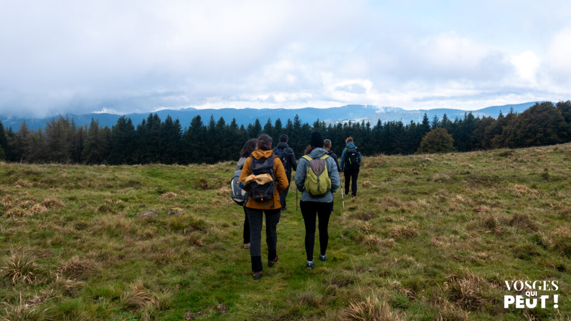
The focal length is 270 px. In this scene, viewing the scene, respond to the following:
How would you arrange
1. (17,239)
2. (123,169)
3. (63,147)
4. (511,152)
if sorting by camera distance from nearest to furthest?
(17,239) → (123,169) → (511,152) → (63,147)

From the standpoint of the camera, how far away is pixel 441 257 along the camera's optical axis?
541 centimetres

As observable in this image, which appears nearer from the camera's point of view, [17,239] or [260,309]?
[260,309]

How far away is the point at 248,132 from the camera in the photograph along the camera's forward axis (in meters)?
77.4

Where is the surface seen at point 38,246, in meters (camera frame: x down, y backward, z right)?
(1.77, -5.49, -5.11)

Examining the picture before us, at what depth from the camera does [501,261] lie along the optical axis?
16.6 ft

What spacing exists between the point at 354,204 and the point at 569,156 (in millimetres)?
18164

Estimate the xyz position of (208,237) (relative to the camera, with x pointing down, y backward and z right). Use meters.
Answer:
(2.07, -7.19, -2.09)

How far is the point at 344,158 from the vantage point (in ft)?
38.6

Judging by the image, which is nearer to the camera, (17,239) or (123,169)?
(17,239)

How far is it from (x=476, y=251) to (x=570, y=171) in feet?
43.6

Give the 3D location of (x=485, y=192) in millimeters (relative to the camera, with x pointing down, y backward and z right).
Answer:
(1311, -10867, 8199)

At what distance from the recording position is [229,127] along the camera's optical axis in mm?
72688

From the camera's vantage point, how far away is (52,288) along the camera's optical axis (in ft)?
12.7

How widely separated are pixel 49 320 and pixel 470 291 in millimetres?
5547

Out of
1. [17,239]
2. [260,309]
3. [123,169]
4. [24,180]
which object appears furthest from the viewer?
[123,169]

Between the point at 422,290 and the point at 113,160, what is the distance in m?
72.5

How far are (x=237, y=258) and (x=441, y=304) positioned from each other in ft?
13.6

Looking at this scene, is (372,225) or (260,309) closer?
(260,309)

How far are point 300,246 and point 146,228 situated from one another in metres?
4.24

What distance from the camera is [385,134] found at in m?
79.2

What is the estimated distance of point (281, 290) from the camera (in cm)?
471

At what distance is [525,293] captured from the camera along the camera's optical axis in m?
3.76
